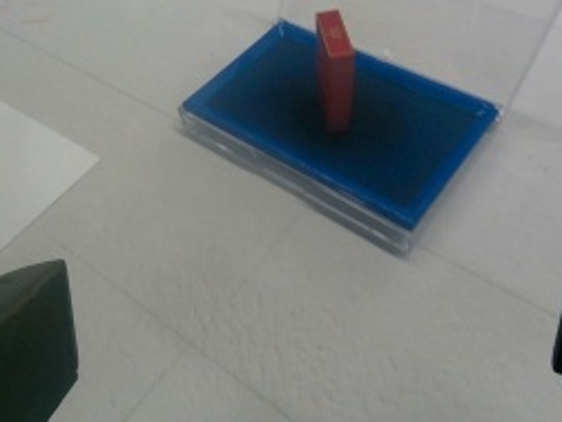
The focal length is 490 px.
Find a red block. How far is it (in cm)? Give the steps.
Pixel: (333, 52)
Opposite edges: (335, 10), (335, 130)
Size in the image = 130 - 10 = 120 px
Actual size ~ 5.1 cm
Distance from the camera = focal length * actual size / size in the image = 490 * 5.1 / 120 = 20.8 cm
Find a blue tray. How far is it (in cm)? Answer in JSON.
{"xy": [389, 164], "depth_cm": 21.7}
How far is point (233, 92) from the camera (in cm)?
25.1
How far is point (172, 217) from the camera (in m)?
0.231
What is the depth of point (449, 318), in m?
0.193
